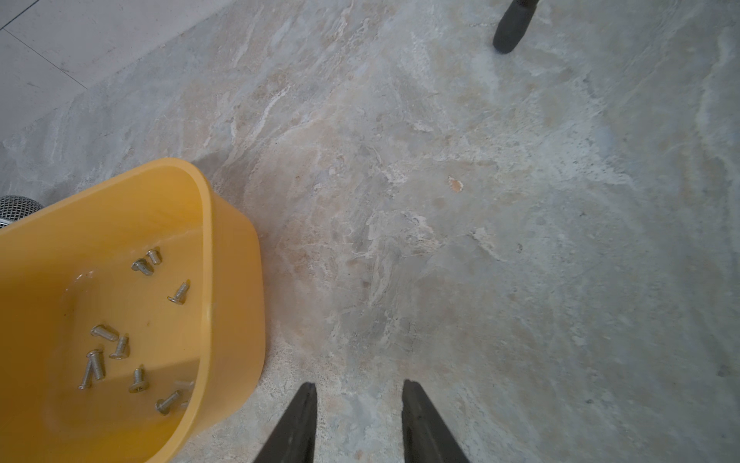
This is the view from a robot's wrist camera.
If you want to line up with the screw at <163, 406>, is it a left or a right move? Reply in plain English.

Left!

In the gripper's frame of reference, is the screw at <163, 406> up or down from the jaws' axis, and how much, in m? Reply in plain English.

Shift 0.095 m down.

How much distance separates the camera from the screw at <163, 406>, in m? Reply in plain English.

It's 0.190 m away.

